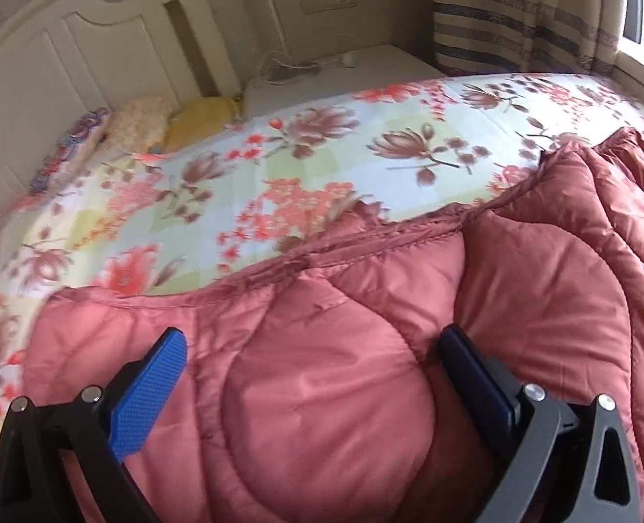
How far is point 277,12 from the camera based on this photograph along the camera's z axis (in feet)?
2.178

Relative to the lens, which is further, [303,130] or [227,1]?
[227,1]

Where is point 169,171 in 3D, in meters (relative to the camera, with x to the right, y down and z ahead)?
(-0.166, -0.096, 0.291)

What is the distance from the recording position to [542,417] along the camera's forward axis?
2.21 inches

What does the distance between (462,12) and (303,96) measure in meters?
0.477

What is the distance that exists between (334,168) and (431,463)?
20.9 centimetres

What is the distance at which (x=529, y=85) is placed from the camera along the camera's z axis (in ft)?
0.879

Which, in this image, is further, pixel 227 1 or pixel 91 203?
pixel 227 1

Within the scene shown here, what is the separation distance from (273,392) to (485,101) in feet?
1.080

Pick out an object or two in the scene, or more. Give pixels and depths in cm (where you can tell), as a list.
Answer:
- white bedside table (338,74): 68.4 cm
- white headboard (43,68)
- flowered sheet (225,178): 25.5 cm

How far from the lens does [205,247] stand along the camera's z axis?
0.691 ft

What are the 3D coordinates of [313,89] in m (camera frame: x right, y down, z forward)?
(-0.018, -0.420, 0.658)

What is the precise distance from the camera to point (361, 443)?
0.255 feet

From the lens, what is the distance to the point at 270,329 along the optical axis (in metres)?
0.109

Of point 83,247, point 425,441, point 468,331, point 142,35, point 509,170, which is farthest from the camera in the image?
point 142,35

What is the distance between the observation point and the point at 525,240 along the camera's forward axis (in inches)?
4.15

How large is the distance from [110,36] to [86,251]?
829 mm

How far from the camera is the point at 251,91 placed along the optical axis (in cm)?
74.8
